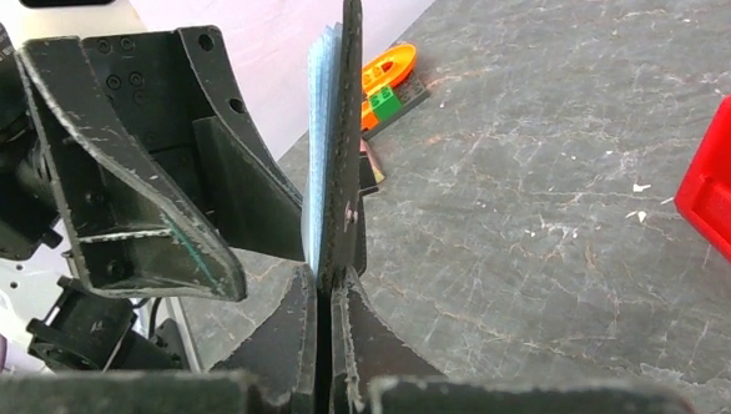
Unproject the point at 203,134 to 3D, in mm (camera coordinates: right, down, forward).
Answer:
(-69, -31, 227)

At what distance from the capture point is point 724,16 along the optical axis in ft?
1.419

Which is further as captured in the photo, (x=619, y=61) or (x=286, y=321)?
(x=619, y=61)

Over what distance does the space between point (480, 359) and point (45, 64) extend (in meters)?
0.295

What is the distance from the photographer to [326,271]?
0.126 m

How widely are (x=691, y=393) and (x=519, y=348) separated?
0.315 ft

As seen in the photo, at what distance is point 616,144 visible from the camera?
41.1 cm

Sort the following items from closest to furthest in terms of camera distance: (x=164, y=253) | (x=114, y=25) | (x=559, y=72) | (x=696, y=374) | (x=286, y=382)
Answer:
(x=286, y=382)
(x=164, y=253)
(x=114, y=25)
(x=696, y=374)
(x=559, y=72)

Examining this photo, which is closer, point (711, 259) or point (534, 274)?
point (711, 259)

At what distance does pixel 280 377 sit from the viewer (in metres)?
0.075

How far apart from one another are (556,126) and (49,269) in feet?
1.528

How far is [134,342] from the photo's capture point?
51.8 cm

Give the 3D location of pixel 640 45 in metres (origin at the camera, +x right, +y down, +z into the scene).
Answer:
(0.231, -0.136, 0.469)

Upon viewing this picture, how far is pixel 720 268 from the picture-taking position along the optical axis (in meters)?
0.305

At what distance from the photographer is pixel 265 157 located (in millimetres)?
214

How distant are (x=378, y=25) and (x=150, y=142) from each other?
2.283ft

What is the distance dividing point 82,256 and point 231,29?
629mm

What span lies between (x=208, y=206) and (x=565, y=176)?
286mm

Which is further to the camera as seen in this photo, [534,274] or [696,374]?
[534,274]

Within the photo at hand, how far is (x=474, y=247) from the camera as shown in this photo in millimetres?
426

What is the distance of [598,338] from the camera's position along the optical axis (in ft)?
1.045

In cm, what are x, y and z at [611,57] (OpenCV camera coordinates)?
(21.2, -12.9, 47.9)

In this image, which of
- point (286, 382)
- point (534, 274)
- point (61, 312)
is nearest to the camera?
point (286, 382)
